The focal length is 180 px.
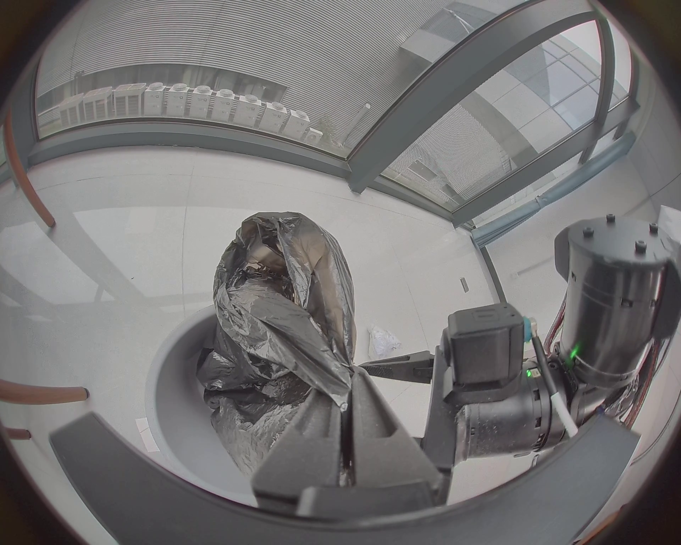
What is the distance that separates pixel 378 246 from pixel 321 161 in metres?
0.428

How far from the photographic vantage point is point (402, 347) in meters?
0.626

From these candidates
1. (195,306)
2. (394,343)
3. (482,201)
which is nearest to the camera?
(195,306)

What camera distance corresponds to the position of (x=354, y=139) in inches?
27.95

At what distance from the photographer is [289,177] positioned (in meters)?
0.619

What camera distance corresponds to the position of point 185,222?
1.181 ft

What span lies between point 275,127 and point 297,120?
88 mm

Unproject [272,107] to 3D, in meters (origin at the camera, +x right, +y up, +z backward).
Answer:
(-0.235, 0.577, -0.489)

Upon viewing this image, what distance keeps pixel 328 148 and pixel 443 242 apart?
3.490ft

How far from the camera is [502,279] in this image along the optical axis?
7.215 feet

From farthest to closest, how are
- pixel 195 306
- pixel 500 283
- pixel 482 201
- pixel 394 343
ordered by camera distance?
pixel 500 283, pixel 482 201, pixel 394 343, pixel 195 306

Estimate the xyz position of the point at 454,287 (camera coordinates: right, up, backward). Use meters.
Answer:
(0.764, -0.099, -1.116)

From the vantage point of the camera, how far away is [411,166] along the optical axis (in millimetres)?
947

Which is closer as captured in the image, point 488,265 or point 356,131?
point 356,131

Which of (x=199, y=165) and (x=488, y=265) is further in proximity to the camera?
(x=488, y=265)

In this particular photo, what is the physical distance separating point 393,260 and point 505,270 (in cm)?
258.0

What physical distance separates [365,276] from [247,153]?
2.001 ft

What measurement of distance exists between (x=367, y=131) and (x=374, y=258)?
561 mm

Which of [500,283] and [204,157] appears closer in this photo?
[204,157]

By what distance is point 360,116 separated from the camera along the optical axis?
23.96 inches

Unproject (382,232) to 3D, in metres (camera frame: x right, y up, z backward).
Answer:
(0.193, 0.183, -0.823)

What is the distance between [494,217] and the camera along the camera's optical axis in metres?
2.006

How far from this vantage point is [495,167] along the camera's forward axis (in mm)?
1066
